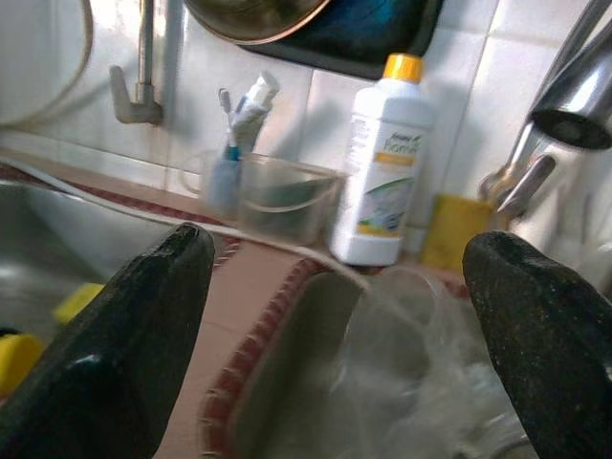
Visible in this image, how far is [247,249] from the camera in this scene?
0.423 meters

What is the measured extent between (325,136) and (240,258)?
0.661 feet

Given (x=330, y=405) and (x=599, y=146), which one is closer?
(x=599, y=146)

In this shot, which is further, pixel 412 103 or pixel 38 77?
pixel 38 77

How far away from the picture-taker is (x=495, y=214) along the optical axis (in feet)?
1.431

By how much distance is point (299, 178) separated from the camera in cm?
42.0

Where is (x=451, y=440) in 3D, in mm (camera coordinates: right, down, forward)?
(136, 203, 360)

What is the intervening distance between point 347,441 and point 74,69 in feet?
1.965

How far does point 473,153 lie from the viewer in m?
0.463

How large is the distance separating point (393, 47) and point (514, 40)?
13.8cm

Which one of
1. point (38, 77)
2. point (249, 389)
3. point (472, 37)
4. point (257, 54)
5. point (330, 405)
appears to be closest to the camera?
point (249, 389)

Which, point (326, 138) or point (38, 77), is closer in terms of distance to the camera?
point (326, 138)

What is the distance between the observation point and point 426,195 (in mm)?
487

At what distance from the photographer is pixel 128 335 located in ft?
0.193

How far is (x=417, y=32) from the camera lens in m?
0.411

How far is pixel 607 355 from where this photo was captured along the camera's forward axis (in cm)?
5.7

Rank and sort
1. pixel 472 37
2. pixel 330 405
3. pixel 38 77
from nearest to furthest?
pixel 330 405 → pixel 472 37 → pixel 38 77

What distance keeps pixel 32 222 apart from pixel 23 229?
0.017m

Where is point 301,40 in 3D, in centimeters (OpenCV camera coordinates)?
(-0.6, -20.8, 43.5)

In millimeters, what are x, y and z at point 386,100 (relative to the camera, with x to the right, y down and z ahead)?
(78, -121, 376)

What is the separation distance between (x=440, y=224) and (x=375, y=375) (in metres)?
0.190

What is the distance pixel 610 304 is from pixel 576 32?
40.7 cm

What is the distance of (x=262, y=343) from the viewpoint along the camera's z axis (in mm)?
279
